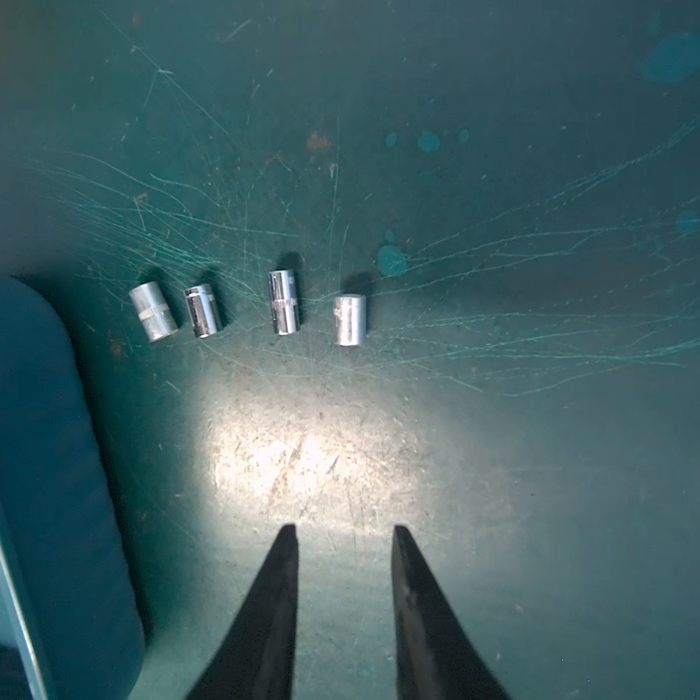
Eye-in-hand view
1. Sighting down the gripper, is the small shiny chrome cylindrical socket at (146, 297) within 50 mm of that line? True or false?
False
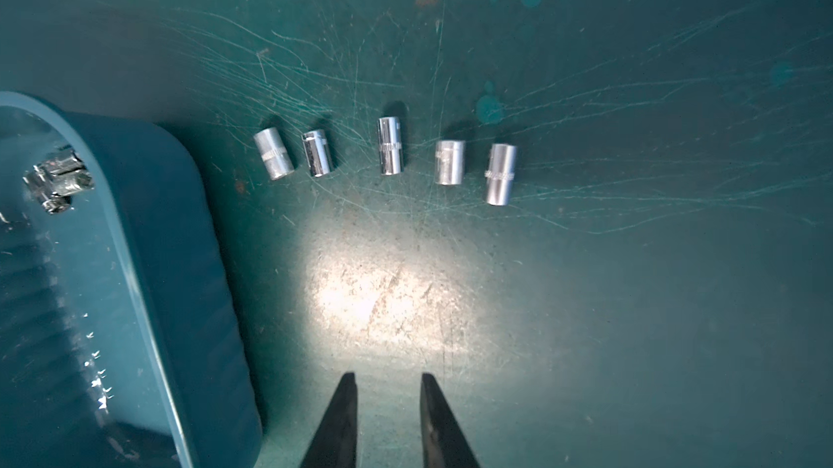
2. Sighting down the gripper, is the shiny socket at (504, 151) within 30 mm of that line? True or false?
False
